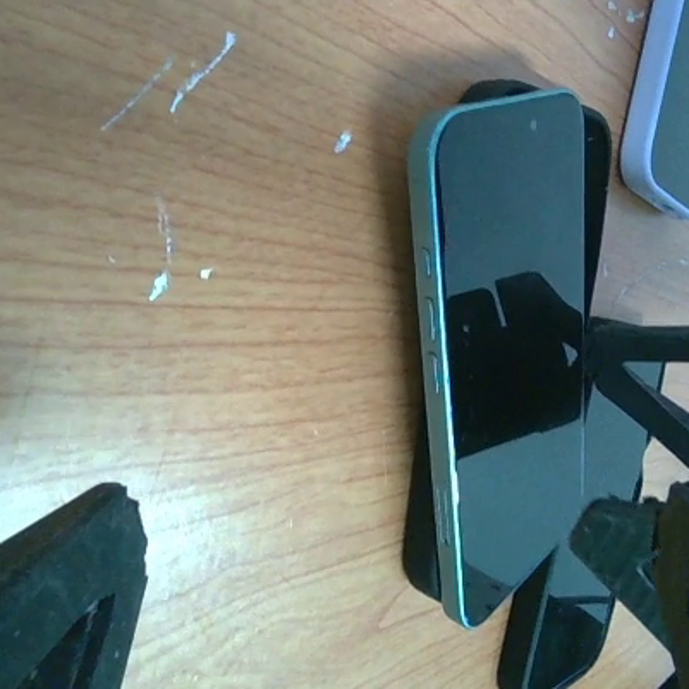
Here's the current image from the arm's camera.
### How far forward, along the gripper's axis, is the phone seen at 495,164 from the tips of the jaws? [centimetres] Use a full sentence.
The remaining forward travel before the fingers are even with the phone seen at 495,164 is 9.1 centimetres.

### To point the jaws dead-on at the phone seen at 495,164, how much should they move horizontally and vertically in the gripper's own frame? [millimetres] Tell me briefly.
It's 24 millimetres to the right and 28 millimetres up.

